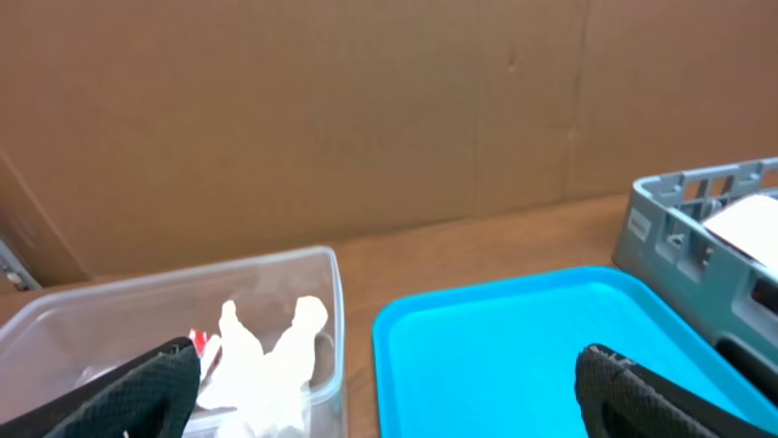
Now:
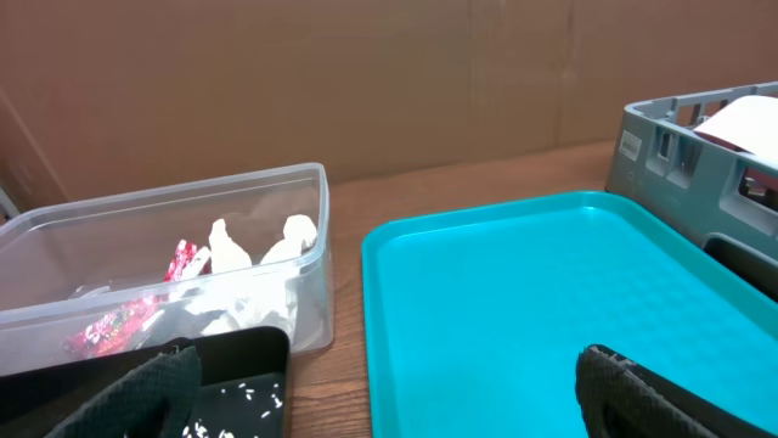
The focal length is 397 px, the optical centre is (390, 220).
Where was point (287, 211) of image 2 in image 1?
[297, 291]
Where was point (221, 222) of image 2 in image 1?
[231, 304]
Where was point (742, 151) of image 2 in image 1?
[753, 261]
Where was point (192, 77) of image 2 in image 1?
[198, 141]
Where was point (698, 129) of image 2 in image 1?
[709, 225]
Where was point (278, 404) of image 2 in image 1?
out of view
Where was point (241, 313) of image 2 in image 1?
out of view
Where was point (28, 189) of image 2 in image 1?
[31, 243]
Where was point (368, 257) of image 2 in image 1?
[380, 342]
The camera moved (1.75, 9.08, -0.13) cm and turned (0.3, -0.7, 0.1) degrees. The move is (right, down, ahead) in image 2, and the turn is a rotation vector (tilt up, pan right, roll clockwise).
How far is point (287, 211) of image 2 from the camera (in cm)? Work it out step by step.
In image 1: (297, 291)
Lens distortion: small
With the camera's turn undone = (297, 291) rotated by (-0.3, 0.7, -0.1) degrees = (302, 293)
Shift in y = 293 − 211 = 82 px
Pixels from centre = 293 − 220 = 73 px
Depth = (focal length × move down − pixels from centre × move ahead) ÷ shift = (397 × 9.08 − 73 × (-0.13)) ÷ 82 = (3604.76 − (-9.49)) ÷ 82 = 3614.25 ÷ 82 = 44.1 cm
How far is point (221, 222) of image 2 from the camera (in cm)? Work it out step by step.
In image 1: (231, 304)
Lens distortion: small
With the camera's turn undone = (231, 304) rotated by (-0.3, 0.7, -0.1) degrees = (237, 306)
Shift in y = 306 − 222 = 84 px
Pixels from centre = 306 − 220 = 86 px
Depth = (focal length × move down − pixels from centre × move ahead) ÷ shift = (397 × 9.08 − 86 × (-0.13)) ÷ 84 = (3604.76 − (-11.18)) ÷ 84 = 3615.94 ÷ 84 = 43.0 cm
